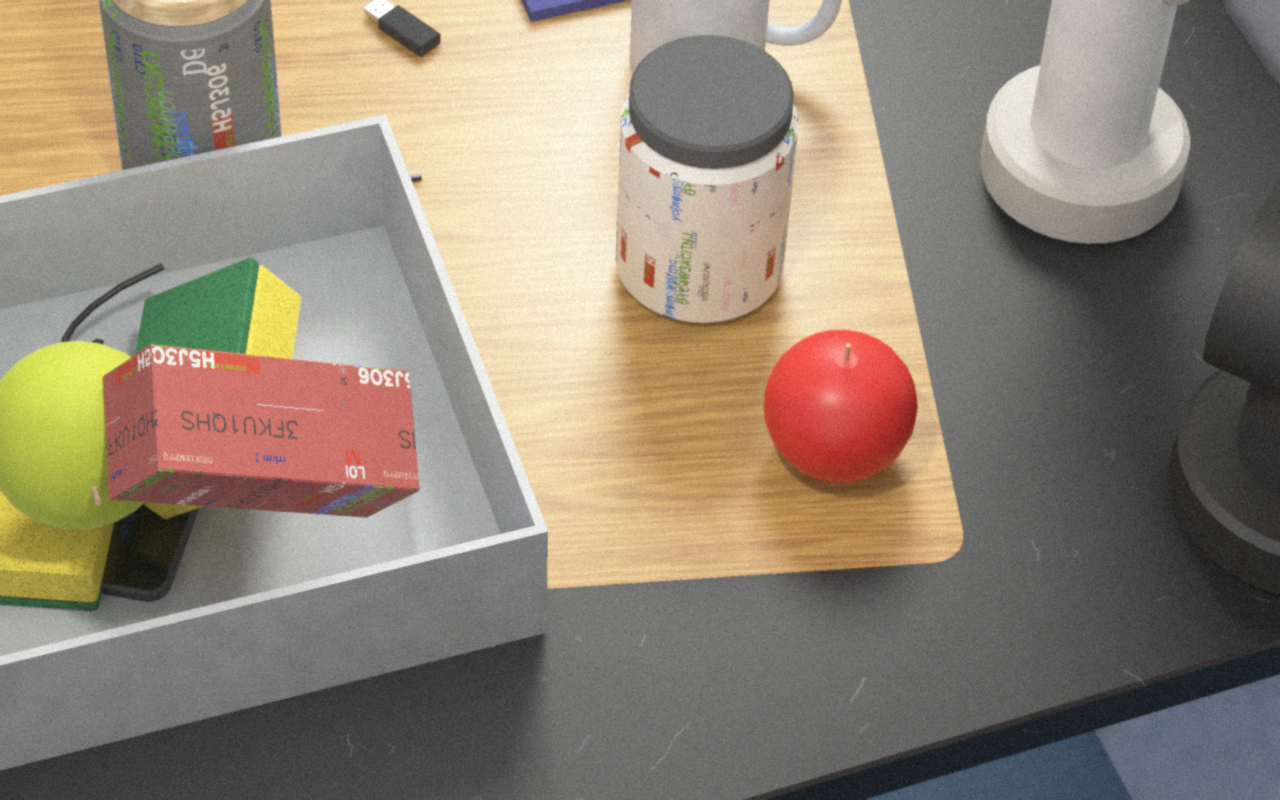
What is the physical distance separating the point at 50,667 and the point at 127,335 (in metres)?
0.243

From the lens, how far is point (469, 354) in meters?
1.401

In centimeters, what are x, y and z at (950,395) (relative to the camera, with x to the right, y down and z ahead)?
(14.8, -0.2, 149.3)

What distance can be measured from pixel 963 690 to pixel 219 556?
339mm

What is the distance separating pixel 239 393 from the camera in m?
1.305

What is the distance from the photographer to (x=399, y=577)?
1.330 m

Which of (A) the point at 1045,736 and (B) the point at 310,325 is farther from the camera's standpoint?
(B) the point at 310,325

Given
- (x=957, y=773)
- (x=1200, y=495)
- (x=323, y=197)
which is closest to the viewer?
(x=1200, y=495)

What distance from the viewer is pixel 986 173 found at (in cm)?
157.2

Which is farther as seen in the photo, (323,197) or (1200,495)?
(323,197)

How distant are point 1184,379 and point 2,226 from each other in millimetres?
565

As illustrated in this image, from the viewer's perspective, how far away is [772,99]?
4.732 ft

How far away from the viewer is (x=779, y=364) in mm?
1436

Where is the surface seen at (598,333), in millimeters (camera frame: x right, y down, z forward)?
(-20, -32, 1510)

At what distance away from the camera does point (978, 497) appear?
1454 mm

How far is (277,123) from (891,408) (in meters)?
0.340

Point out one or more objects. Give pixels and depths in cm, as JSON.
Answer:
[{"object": "jar", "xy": [705, 178], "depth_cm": 143.4}]

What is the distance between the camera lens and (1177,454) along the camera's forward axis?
1437 mm
